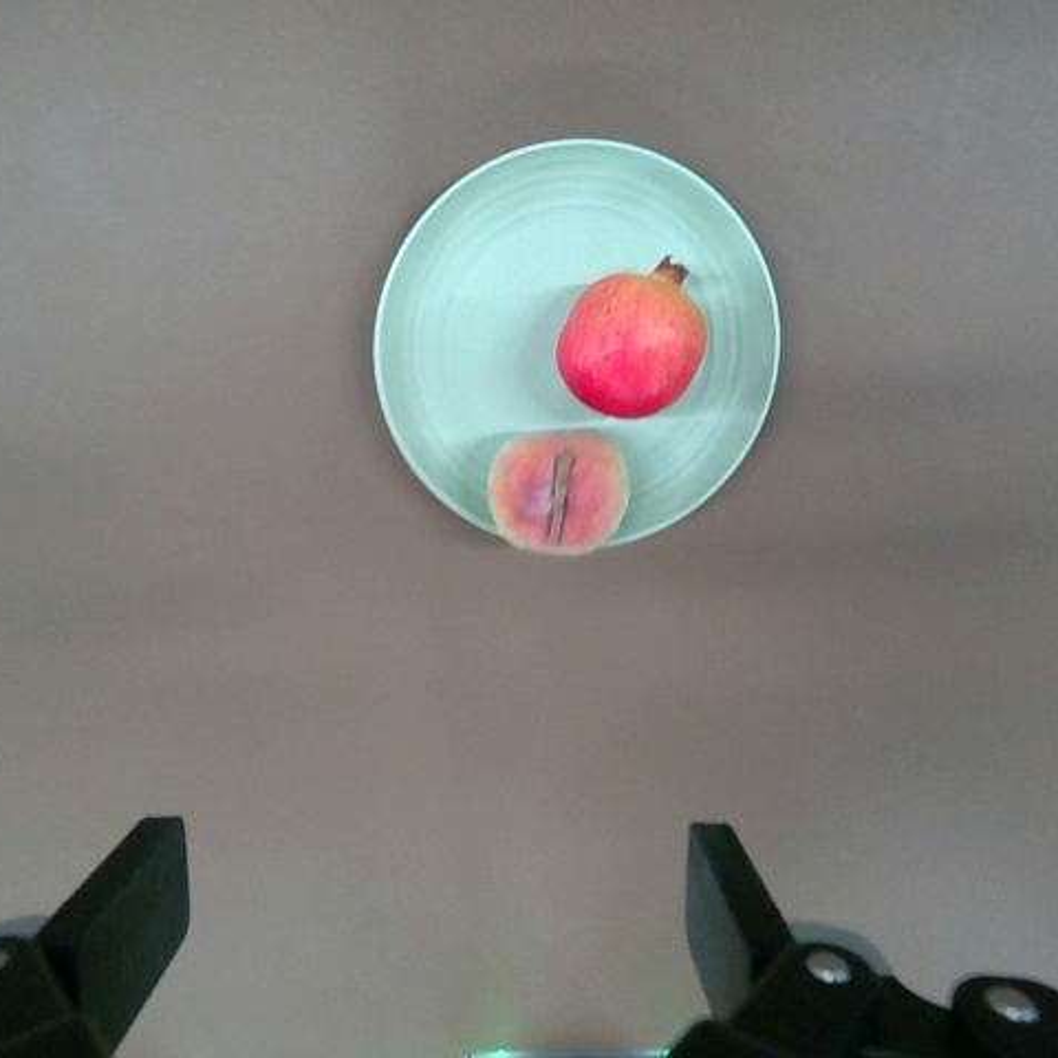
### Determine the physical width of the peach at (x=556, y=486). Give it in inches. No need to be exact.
about 3 in

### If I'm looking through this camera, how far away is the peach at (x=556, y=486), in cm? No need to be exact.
about 45 cm

